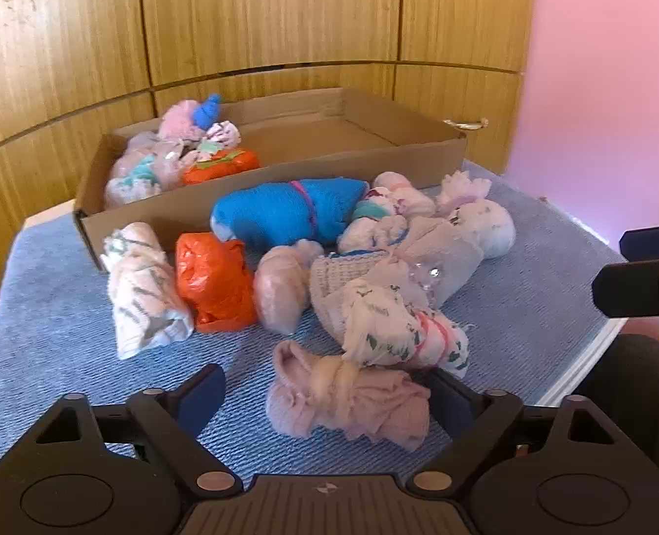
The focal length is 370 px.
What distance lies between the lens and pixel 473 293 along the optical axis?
20.1cm

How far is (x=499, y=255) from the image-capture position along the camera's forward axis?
0.712 feet

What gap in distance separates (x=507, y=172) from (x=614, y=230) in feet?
0.877

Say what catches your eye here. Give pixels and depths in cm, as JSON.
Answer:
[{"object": "blue-clothed counter", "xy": [51, 328], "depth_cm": 17.6}, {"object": "part-filled cardboard box", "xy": [277, 171], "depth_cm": 23.6}]

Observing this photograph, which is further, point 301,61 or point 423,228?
point 301,61

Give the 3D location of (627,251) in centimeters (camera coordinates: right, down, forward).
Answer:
(16.6, -1.2, 15.7)

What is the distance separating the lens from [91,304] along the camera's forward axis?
19.2 cm

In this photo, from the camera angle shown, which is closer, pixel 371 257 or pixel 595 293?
pixel 595 293

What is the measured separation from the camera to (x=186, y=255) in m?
0.170

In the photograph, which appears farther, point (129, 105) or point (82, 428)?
point (129, 105)

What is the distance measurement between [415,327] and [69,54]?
40.1 cm

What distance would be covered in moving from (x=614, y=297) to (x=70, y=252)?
12.85 inches

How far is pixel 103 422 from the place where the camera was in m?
0.074

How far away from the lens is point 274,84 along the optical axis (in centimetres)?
40.4

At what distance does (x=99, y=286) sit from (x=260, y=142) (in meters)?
0.243

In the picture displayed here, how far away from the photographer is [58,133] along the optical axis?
0.975 feet

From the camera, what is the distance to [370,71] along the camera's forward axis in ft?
1.480

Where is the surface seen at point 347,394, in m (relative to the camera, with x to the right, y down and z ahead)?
(0.006, 0.042, 0.119)
